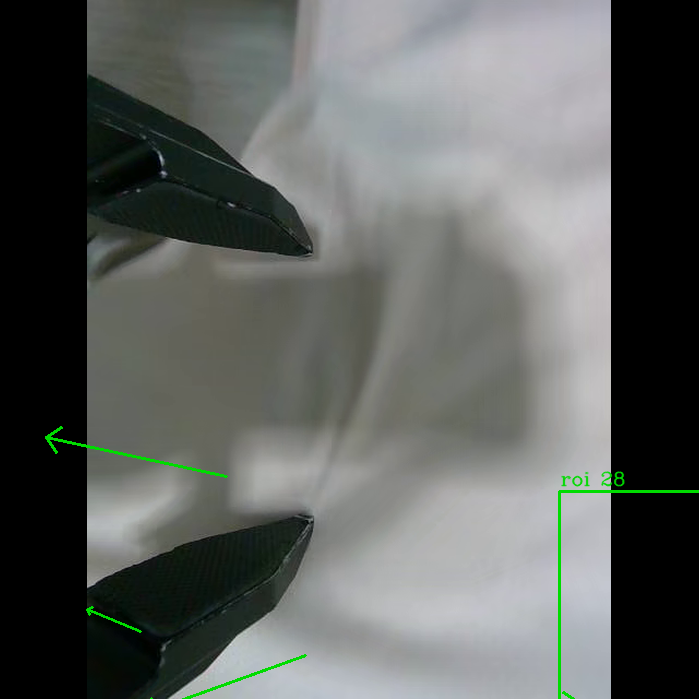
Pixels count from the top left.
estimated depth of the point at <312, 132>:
5 inches.
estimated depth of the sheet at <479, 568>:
4 inches.
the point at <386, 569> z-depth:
4 inches.
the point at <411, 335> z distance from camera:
4 inches.
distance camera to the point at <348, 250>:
5 inches.
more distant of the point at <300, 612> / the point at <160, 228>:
The point at <300, 612>.
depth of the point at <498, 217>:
4 inches.
